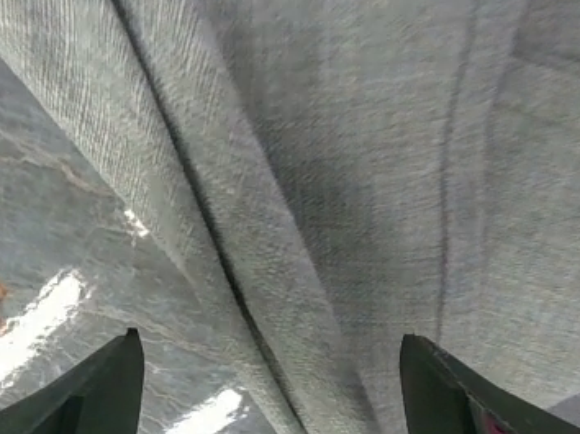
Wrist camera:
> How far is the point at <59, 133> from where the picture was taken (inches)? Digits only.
5.9
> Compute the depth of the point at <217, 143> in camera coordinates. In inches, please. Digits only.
5.6
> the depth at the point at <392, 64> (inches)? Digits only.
5.6
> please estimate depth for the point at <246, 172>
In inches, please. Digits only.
5.7
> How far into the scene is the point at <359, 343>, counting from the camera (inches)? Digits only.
7.2
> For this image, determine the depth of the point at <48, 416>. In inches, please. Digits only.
3.6
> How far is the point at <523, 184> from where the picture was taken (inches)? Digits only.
6.2
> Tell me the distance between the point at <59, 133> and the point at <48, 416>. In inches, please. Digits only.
3.1
